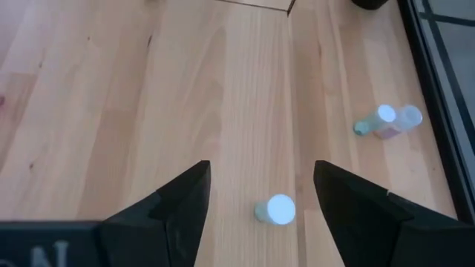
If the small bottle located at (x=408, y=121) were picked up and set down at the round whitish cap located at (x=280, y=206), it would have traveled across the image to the left.
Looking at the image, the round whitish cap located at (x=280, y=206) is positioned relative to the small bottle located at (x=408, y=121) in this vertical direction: down.
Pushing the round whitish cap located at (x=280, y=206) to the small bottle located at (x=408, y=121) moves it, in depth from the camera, farther
